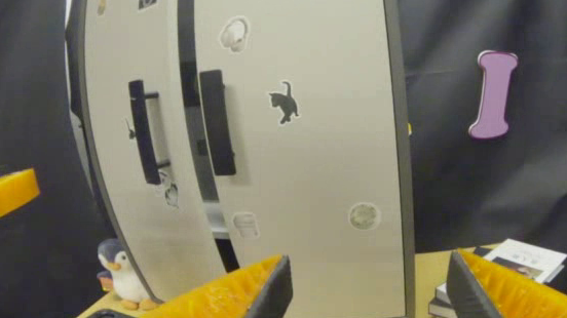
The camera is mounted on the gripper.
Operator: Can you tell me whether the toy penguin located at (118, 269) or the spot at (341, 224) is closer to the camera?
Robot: the spot at (341, 224)
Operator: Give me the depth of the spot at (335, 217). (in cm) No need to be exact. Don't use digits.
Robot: forty-three centimetres
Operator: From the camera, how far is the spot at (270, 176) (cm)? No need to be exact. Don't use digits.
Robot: forty-three centimetres
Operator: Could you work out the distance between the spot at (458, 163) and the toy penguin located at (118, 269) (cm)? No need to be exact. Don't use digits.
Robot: one hundred centimetres
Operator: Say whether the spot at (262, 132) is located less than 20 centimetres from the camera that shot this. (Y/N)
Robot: N
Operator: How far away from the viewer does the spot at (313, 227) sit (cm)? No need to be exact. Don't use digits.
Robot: forty-four centimetres
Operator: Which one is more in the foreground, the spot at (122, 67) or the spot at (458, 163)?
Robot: the spot at (122, 67)
